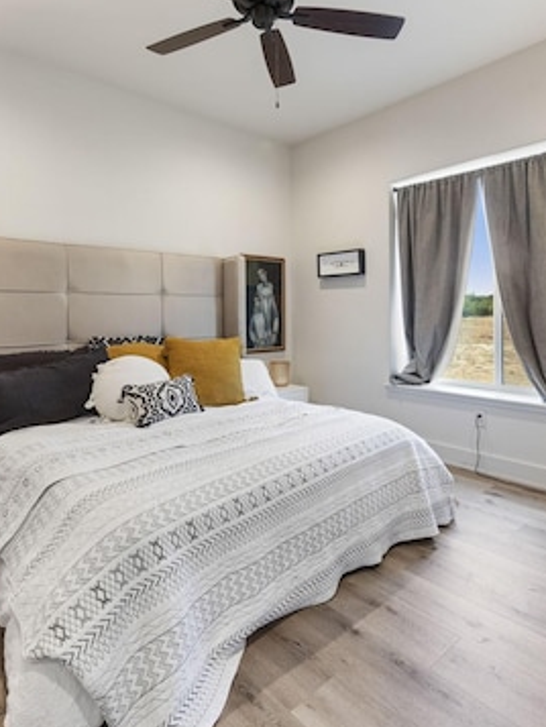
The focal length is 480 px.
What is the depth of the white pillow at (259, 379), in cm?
354.3
